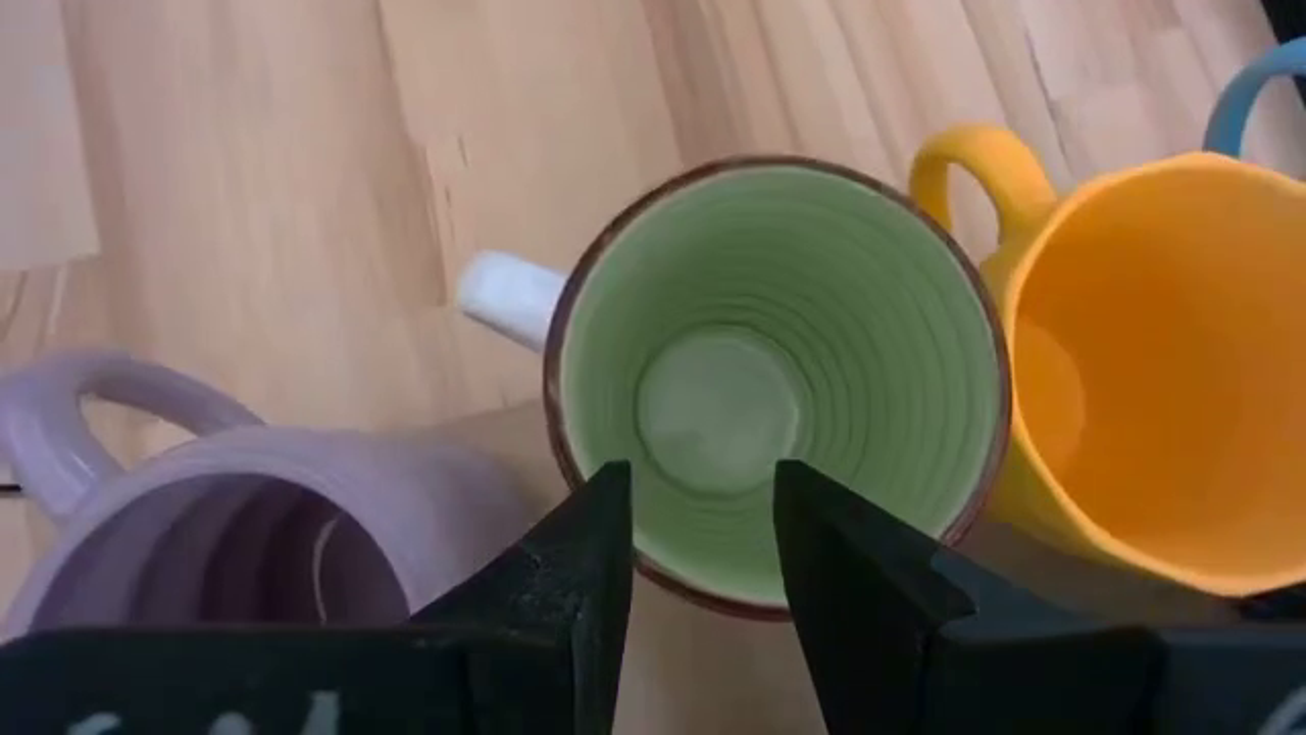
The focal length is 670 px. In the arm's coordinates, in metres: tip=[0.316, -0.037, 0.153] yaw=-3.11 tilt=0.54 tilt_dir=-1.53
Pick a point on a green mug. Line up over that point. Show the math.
Green mug: pixel (776, 388)
Spot straight below the gripper: (676, 491)
Gap right in the image: about 0.024 m
Gap up in the image: about 0.027 m
Image right, in the arm's axes = (cos(yaw), sin(yaw)) = (cos(-3.11), sin(-3.11)) = (-1.000, -0.032)
Image up, in the arm's axes = (-sin(yaw), cos(yaw)) = (0.032, -1.000)
Move = gap right * image right + gap up * image up = 0.024 * (-1.000, -0.032) + 0.027 * (0.032, -1.000) = (-0.023, -0.028) m
Goal = tip + move = (0.316, -0.037) + (-0.023, -0.028) = (0.293, -0.065) m
Length of the move = sqrt((-0.023)^2 + (-0.028)^2) = 0.036 m
Lined up before the move (within 0.02 m)? 0.036 >= 0.02, so no
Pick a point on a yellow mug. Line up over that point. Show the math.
Yellow mug: pixel (1153, 378)
Spot straight below the gripper: (676, 491)
Gap right in the image: about 0.134 m
Gap up in the image: about 0.032 m
Image right, in the arm's axes = (cos(yaw), sin(yaw)) = (cos(-3.11), sin(-3.11)) = (-1.000, -0.032)
Image up, in the arm's axes = (-sin(yaw), cos(yaw)) = (0.032, -1.000)
Move = gap right * image right + gap up * image up = 0.134 * (-1.000, -0.032) + 0.032 * (0.032, -1.000) = (-0.133, -0.036) m
Goal = tip + move = (0.316, -0.037) + (-0.133, -0.036) = (0.183, -0.073) m
Length of the move = sqrt((-0.133)^2 + (-0.036)^2) = 0.138 m
Lined up before the move (within 0.02 m)? 0.138 >= 0.02, so no
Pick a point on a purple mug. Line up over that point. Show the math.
Purple mug: pixel (247, 519)
Spot straight below the gripper: (676, 491)
Gap right in the image: about -0.109 m
Gap up in the image: about -0.008 m
Image right, in the arm's axes = (cos(yaw), sin(yaw)) = (cos(-3.11), sin(-3.11)) = (-1.000, -0.032)
Image up, in the arm's axes = (-sin(yaw), cos(yaw)) = (0.032, -1.000)
Move = gap right * image right + gap up * image up = -0.109 * (-1.000, -0.032) + (-0.008) * (0.032, -1.000) = (0.109, 0.011) m
Goal = tip + move = (0.316, -0.037) + (0.109, 0.011) = (0.425, -0.026) m
Length of the move = sqrt(0.109^2 + 0.011^2) = 0.110 m
Lined up before the move (within 0.02 m)? 0.110 >= 0.02, so no
